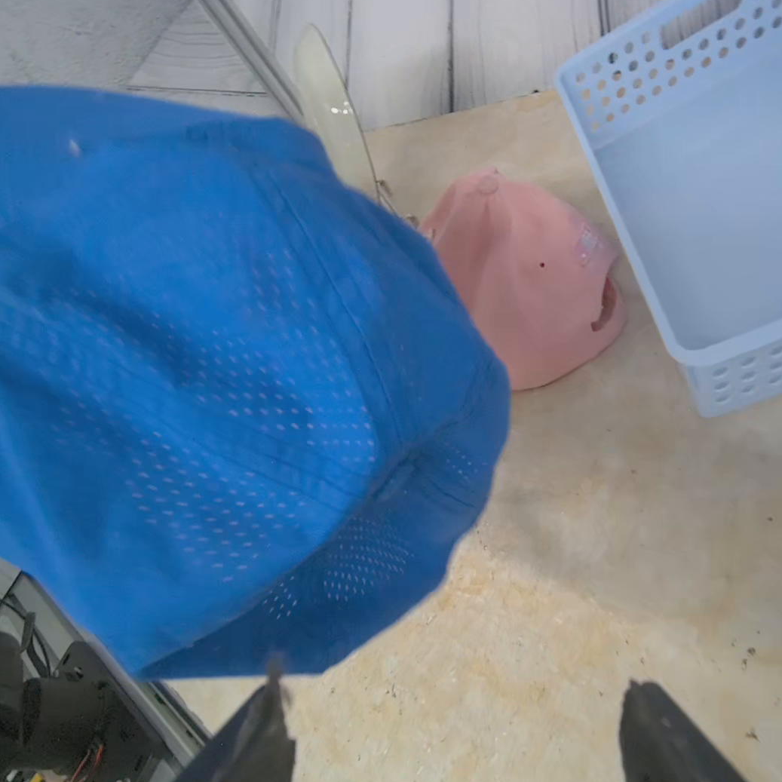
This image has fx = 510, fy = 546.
Say whether the arm needs to shift left or right to align with the pink cap seen at (530, 283).
A) left
B) right
-> B
How far ahead along the tool axis is the pink cap seen at (530, 283) from the TCP?
A) 1225 millimetres
B) 288 millimetres
C) 593 millimetres
-> B
